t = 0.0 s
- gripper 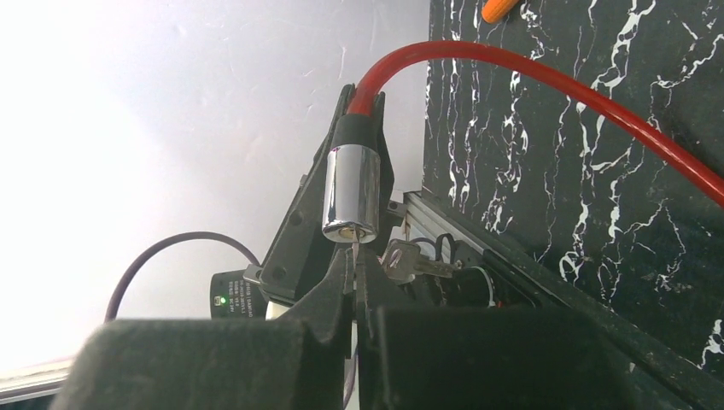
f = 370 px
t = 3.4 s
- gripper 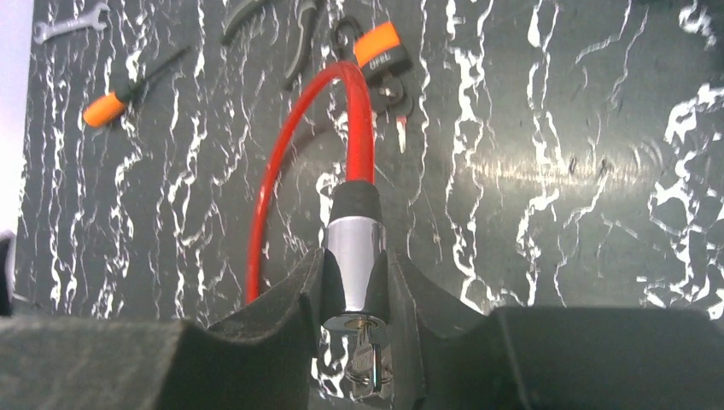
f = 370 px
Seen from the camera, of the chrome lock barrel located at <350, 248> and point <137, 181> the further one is point <137, 181>.
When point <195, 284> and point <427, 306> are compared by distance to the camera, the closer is point <427, 306>.
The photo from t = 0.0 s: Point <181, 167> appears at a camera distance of 66.9 centimeters.
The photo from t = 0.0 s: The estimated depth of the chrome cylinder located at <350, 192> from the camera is 15.0 centimeters.
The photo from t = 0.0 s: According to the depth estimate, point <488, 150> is 50.7 centimeters from the camera.
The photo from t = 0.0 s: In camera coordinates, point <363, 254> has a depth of 13.2 centimeters.
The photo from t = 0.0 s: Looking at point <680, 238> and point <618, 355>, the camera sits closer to point <680, 238>.
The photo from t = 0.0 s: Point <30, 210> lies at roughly 62.7 centimeters from the camera.
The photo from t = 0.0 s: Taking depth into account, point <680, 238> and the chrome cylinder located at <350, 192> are 28.1 centimeters apart.
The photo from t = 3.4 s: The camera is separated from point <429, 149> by 33.0 centimeters.
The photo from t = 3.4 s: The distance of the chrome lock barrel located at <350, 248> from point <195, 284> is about 36.4 centimeters.
